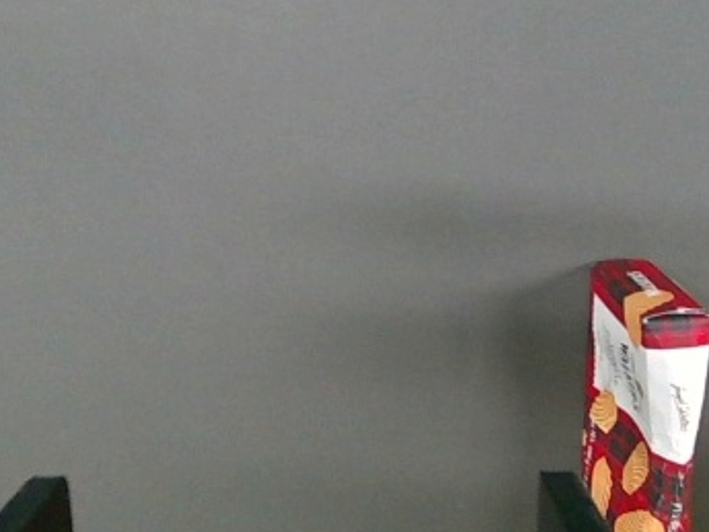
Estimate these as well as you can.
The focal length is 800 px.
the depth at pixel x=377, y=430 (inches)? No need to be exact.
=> It's about 24 inches away.
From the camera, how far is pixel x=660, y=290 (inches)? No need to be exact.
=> Maybe 20 inches.
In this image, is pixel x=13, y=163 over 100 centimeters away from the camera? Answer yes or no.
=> No.
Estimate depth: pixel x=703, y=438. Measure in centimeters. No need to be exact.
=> Roughly 60 centimeters from the viewpoint.
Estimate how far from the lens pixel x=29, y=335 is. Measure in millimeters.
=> Its depth is about 581 millimeters.
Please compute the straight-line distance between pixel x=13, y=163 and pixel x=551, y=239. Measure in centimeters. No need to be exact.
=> Around 37 centimeters.
